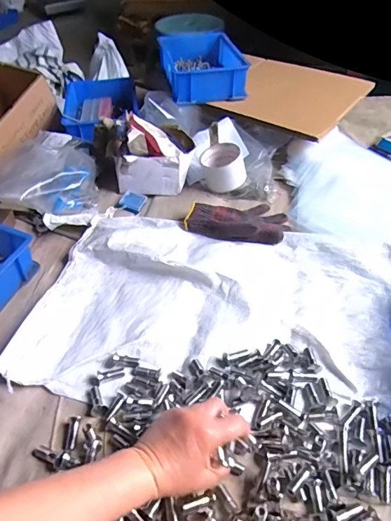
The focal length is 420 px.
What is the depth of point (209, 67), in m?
0.96
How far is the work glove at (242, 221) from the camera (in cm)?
73.9
